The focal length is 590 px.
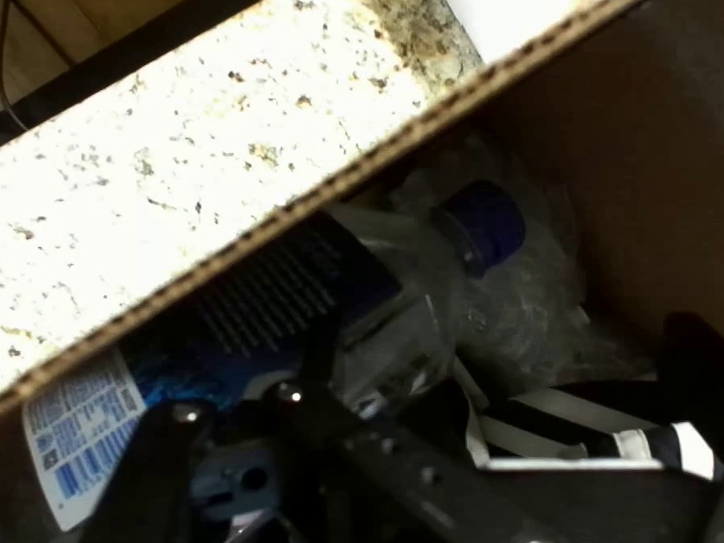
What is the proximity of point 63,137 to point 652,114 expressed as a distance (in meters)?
0.286

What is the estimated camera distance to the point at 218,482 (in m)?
0.110

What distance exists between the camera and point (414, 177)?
241 millimetres

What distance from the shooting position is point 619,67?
16.4 centimetres

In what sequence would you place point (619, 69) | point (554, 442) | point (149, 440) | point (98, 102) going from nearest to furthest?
point (149, 440)
point (619, 69)
point (554, 442)
point (98, 102)

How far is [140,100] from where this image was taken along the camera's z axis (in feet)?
1.059

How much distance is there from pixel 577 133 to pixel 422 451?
0.153 meters

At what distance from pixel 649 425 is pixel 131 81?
29.8 cm

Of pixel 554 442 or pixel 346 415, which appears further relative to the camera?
pixel 554 442

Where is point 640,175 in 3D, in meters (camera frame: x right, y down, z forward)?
(0.090, -0.031, 0.185)

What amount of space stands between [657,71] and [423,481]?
127 mm

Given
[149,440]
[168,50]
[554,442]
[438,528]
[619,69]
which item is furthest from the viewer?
[168,50]

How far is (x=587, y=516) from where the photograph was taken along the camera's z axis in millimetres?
84

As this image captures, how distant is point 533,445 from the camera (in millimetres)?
223

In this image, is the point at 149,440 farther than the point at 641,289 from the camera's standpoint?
No

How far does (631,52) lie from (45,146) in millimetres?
288

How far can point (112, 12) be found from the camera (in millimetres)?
1131

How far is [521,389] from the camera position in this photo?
0.782 feet

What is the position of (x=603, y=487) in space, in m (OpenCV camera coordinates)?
(0.038, 0.034, 0.090)

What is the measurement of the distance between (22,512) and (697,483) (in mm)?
201

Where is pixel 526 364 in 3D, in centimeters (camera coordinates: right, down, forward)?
(6.8, 3.8, 23.9)

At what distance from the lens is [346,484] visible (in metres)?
0.091

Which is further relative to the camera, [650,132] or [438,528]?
[650,132]
